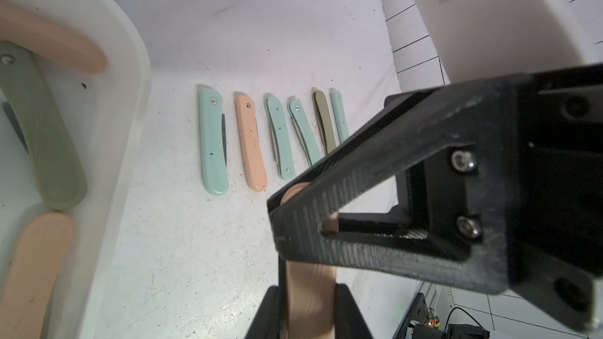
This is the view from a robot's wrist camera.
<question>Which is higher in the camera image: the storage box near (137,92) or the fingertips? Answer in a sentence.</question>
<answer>In the camera image, the storage box near (137,92) appears higher than the fingertips.</answer>
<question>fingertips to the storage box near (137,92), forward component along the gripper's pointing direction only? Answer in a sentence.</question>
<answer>That'd be 82 mm.</answer>
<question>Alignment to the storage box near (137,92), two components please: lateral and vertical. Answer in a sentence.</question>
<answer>That's 96 mm to the left and 56 mm up.</answer>
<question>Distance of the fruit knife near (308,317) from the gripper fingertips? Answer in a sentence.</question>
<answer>The fingertips are 12 mm from the fruit knife near (308,317).</answer>
